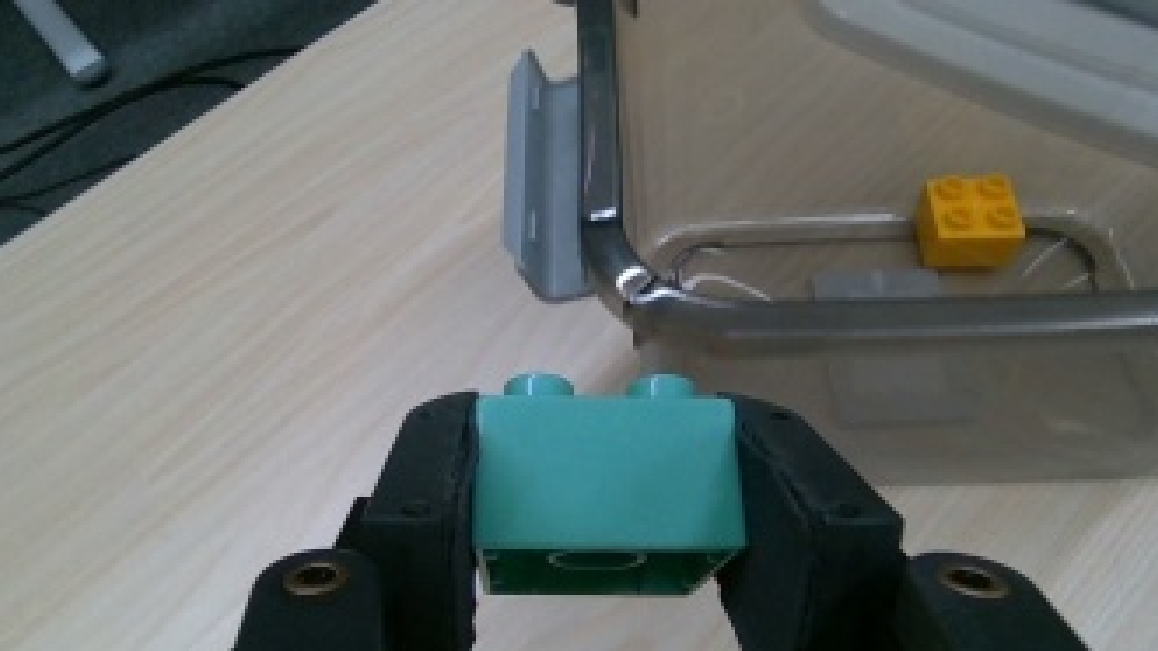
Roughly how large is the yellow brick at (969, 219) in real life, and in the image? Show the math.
Real size ≈ 3.8 cm
Opposite edges: (969, 176), (969, 267)
Apparent size = 267 - 176 = 91 px
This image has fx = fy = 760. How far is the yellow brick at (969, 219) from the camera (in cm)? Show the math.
Depth = focal length * real size / apparent size = 760 * 3.8 / 91 = 31.7 cm
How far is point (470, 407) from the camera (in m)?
0.100
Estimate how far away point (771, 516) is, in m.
0.084
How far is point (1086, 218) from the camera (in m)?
0.322
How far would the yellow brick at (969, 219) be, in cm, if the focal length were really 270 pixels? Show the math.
Depth = focal length * real size / apparent size = 270 * 3.8 / 91 = 11.3 cm
